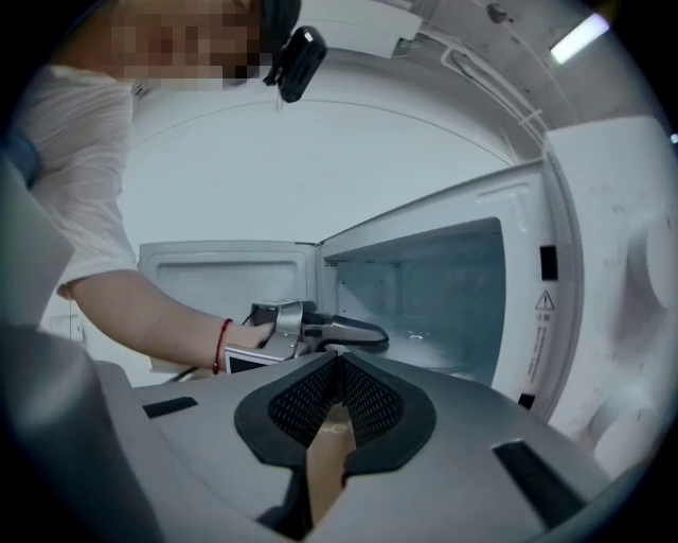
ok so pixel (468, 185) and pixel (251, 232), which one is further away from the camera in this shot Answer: Pixel (251, 232).
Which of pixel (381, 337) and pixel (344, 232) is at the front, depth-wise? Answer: Pixel (381, 337).
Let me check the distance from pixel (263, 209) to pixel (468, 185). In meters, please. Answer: Around 0.584m.
